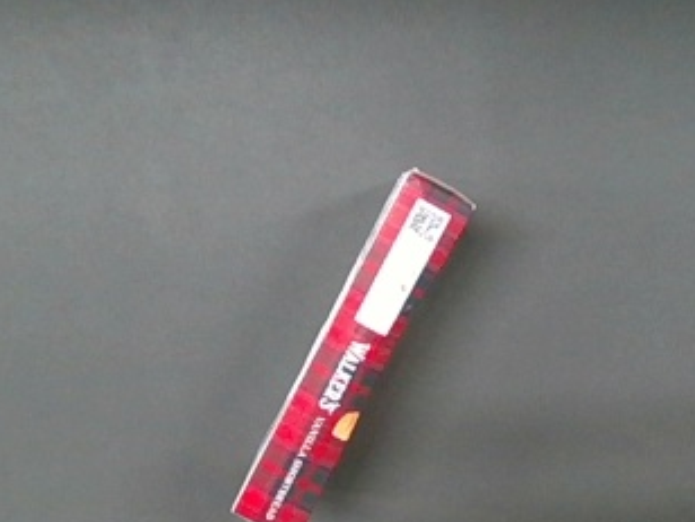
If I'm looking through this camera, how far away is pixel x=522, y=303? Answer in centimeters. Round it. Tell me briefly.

The camera sees pixel x=522, y=303 at a depth of 56 centimeters.

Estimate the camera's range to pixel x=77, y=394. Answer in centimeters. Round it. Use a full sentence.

The distance from the camera to pixel x=77, y=394 comes out to 57 centimeters.

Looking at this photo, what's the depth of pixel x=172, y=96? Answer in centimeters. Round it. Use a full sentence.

From the viewpoint of this photo, pixel x=172, y=96 is 56 centimeters away.

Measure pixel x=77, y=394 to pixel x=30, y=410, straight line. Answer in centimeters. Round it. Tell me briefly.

The estimated distance from pixel x=30, y=410 to pixel x=77, y=394 is 3 centimeters.

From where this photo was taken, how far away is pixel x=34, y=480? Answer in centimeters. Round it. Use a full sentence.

From where the picture was taken, pixel x=34, y=480 is about 57 centimeters away.

